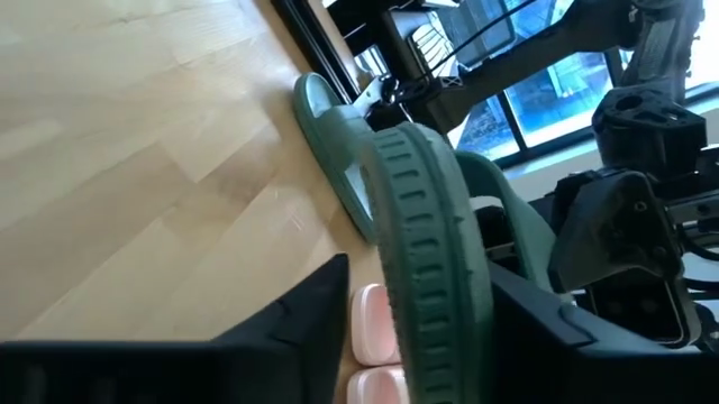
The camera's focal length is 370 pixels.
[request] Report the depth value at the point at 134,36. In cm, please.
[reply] 31.0 cm.
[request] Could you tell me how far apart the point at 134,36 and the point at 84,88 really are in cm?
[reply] 7.6 cm.
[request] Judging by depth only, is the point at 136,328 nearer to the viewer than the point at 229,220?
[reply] Yes.
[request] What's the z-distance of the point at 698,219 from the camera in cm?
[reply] 18.7 cm.
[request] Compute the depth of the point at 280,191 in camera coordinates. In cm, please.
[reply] 41.0 cm.
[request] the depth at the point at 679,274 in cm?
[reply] 18.4 cm.
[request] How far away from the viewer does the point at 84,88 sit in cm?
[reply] 26.2 cm.
